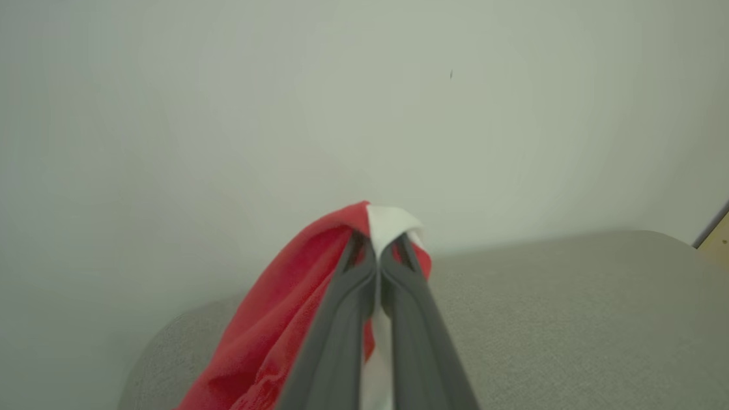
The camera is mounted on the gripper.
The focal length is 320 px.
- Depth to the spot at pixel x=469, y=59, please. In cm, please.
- approx. 32.3 centimeters
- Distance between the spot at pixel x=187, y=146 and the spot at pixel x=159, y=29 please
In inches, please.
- approx. 3.8 inches
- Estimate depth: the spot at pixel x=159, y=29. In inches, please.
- approx. 9.3 inches
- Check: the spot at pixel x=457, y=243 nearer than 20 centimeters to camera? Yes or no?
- no
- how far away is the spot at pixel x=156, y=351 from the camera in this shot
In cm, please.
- approx. 31.5 centimeters
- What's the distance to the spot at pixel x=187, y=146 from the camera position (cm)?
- approx. 29.5 centimeters
